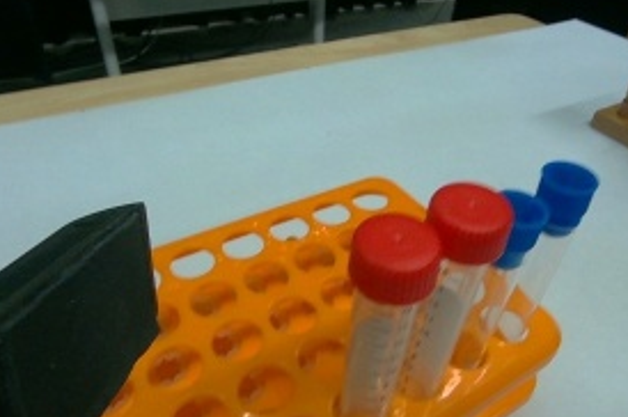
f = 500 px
Does the red cap at 395,246 have a width larger than 5 cm? Yes or no?
Answer: no
Need the farther of the red cap at 395,246 and the orange plastic rack from the camera.
Answer: orange plastic rack
